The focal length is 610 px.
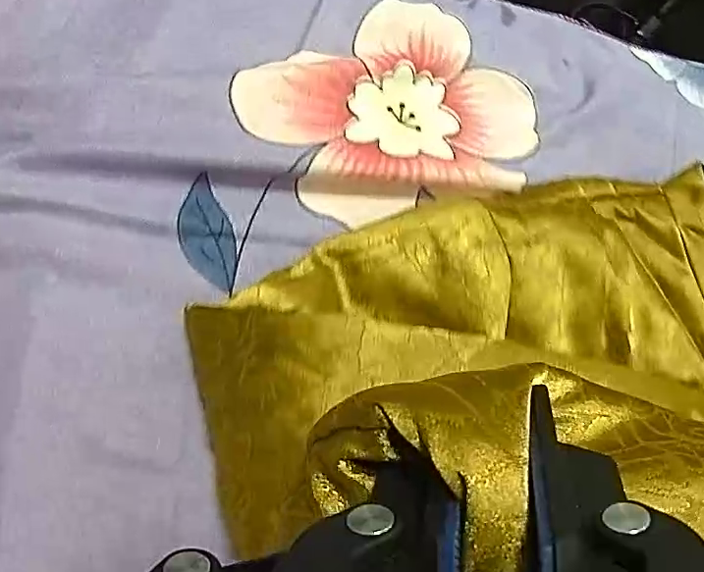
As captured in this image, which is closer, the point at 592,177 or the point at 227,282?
the point at 227,282

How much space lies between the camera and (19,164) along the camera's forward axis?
254 mm

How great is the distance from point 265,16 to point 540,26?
0.588 feet

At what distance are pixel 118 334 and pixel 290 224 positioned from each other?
93mm

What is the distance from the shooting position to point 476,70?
328 millimetres

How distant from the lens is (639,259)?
28.2 cm

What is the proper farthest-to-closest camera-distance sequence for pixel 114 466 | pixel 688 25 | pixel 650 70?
pixel 688 25, pixel 650 70, pixel 114 466

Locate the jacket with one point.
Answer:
[601,293]

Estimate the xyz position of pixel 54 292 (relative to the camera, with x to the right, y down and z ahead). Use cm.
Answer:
(-13.3, 0.5, 24.4)

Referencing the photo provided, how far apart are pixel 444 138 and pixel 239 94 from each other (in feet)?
0.364

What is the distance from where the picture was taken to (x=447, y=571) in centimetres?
7.4

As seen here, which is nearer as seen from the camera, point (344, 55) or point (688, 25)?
point (344, 55)

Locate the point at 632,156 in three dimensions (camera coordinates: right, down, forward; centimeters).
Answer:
(16.8, -7.9, 33.2)

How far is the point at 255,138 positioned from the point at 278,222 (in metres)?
0.042

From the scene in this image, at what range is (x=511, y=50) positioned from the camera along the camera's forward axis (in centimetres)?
34.0

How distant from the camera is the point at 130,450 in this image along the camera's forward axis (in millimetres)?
233

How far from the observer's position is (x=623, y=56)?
36.5 cm

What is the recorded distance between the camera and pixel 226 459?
22.5 centimetres

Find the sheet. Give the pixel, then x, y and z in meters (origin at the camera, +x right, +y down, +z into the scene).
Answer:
(12, 176), at (-0.165, -0.047, 0.252)
